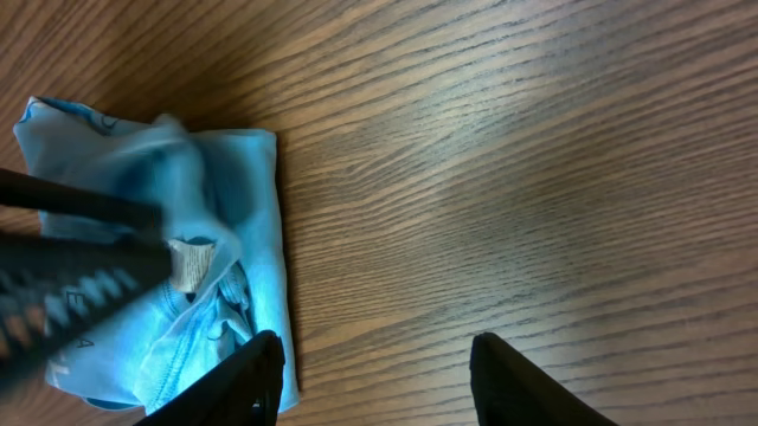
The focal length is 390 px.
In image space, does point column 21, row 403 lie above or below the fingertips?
Point column 21, row 403 appears below the fingertips in the shot.
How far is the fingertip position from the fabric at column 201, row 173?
Looks like 14.0 cm.
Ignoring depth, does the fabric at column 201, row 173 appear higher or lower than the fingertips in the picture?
The fabric at column 201, row 173 is higher in the picture.
